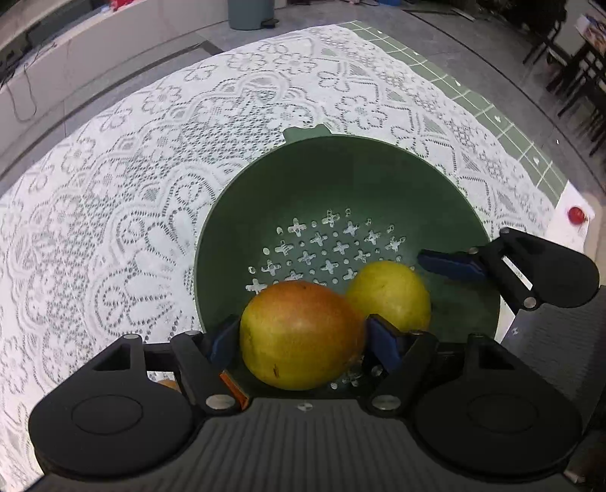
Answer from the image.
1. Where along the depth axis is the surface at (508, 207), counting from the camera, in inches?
approx. 11 inches
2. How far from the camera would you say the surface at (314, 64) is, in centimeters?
approx. 35 centimeters
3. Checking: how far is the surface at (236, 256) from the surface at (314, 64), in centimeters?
approx. 33 centimeters
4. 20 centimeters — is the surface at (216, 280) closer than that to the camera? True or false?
true
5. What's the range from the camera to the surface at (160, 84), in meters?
approx. 0.32 meters
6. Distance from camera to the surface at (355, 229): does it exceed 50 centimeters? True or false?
false
